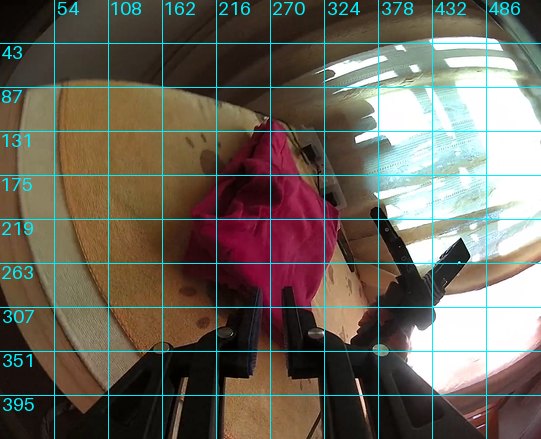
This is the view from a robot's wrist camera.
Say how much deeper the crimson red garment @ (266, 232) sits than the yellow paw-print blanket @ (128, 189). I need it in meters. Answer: 0.063 metres
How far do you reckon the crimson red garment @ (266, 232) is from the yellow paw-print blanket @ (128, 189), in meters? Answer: 0.104 metres
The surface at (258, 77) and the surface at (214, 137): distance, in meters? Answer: 0.501 metres
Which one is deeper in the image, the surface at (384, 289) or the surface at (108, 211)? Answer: The surface at (384, 289)
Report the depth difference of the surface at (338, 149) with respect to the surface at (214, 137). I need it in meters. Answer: 0.382 metres
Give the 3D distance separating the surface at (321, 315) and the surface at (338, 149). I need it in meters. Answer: 0.490 metres
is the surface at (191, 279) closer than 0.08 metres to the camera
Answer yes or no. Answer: No
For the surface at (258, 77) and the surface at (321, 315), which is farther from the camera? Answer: The surface at (258, 77)
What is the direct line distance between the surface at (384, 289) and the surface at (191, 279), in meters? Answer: 0.675 metres
